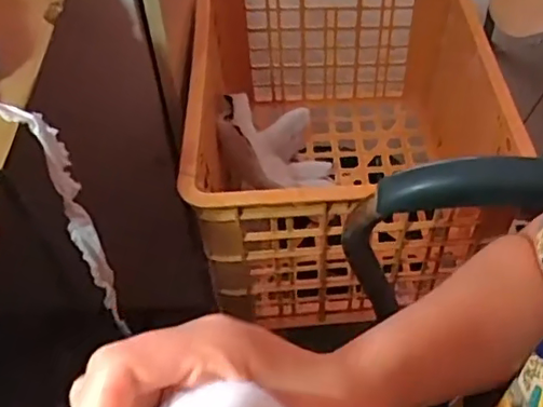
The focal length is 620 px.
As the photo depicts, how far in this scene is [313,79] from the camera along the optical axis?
1063mm

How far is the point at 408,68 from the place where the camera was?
104.7 cm

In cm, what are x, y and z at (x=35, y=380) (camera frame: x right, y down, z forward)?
(-40.7, 30.9, 119.7)

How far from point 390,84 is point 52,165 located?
0.745 m

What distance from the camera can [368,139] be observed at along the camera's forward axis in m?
1.045

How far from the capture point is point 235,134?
0.840 metres

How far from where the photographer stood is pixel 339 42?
3.296ft

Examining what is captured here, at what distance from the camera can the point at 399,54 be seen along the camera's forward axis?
1.027 m

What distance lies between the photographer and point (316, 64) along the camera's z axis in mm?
1038

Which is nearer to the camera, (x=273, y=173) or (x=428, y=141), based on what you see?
(x=273, y=173)

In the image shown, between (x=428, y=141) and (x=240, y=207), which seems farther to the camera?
(x=428, y=141)

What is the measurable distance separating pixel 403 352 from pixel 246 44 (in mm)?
799

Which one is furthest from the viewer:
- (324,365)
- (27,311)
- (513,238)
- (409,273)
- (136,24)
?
(27,311)

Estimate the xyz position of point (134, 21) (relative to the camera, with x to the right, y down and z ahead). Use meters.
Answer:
(-0.130, -0.177, 0.615)

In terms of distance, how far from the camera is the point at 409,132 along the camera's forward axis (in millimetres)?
1053

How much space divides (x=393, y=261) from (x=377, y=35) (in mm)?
421

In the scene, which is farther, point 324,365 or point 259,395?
point 324,365

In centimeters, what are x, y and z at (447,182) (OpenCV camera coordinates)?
(13.1, -1.5, 44.6)

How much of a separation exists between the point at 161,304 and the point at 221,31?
1.655 ft

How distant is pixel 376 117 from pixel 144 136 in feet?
1.652

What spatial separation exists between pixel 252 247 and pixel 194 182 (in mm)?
112

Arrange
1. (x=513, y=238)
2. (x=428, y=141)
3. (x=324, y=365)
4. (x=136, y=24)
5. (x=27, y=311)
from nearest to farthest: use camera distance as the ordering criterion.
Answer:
(x=324, y=365), (x=513, y=238), (x=136, y=24), (x=428, y=141), (x=27, y=311)

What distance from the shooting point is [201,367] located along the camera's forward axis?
23.3 cm
